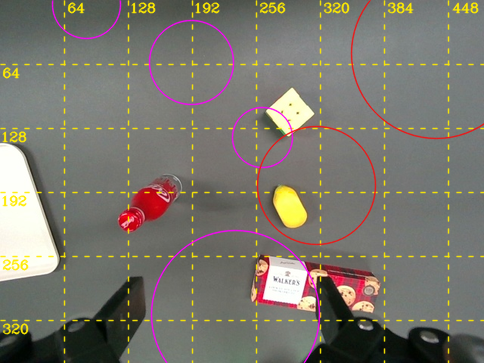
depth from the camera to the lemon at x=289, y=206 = 0.513 m.
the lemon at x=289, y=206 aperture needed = 0.047 m.
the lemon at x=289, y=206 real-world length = 0.082 m.
